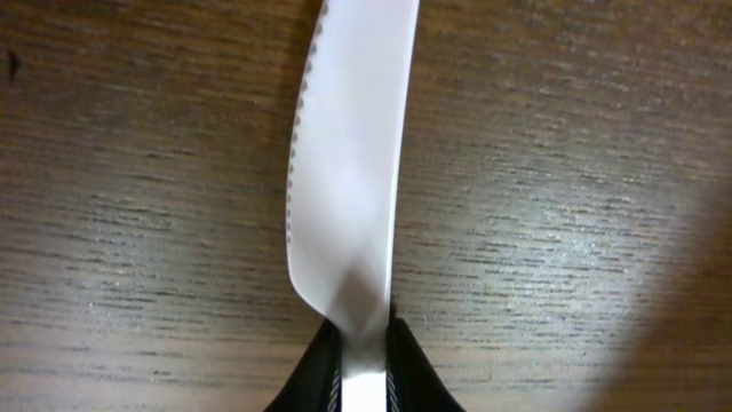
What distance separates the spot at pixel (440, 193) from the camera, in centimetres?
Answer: 8 cm, roughly.
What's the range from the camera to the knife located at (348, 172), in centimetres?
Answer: Estimated at 7 cm.
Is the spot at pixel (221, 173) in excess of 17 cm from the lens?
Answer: No
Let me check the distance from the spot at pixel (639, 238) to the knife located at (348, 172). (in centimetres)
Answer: The distance is about 8 cm.
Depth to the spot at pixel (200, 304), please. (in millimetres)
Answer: Approximately 89 mm.
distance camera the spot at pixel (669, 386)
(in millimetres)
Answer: Maybe 126 mm.
